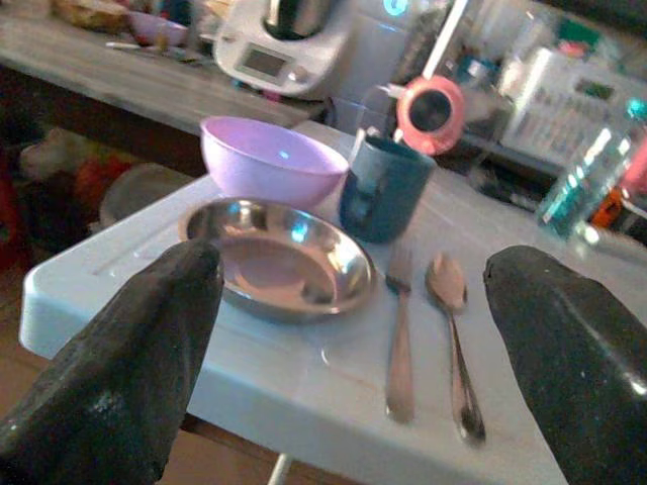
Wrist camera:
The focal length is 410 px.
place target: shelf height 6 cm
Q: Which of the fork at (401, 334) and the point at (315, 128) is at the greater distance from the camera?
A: point at (315, 128)
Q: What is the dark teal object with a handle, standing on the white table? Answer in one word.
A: Mug
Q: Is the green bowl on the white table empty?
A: The deep bowl on the white table is light purple, not green, and I can't see down into it.
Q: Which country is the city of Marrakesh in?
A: Morocco
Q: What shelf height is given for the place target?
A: The shelf height given is 6 cm.
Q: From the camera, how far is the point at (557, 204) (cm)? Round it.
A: 65
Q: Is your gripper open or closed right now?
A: My gripper is open.
